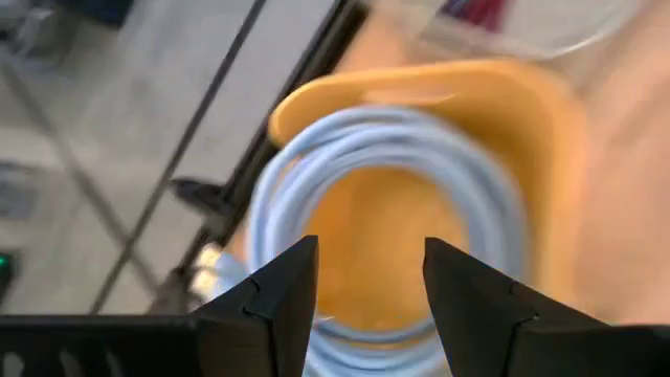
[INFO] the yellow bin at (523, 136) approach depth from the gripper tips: 6.6 centimeters.
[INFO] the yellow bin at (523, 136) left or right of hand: Right.
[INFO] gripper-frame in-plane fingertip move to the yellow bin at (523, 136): Right 8.0 centimeters; up 2.5 centimeters.
